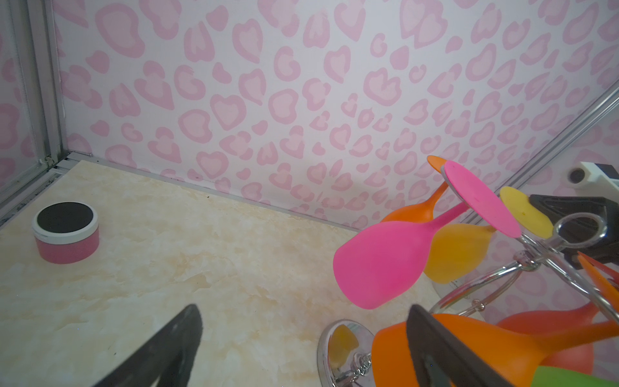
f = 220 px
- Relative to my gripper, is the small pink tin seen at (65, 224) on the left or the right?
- Left
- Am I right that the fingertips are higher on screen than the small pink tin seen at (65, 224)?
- No
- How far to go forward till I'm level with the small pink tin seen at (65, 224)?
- 181 millimetres
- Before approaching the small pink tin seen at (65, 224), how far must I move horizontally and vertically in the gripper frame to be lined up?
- Left: 309 millimetres; down: 75 millimetres
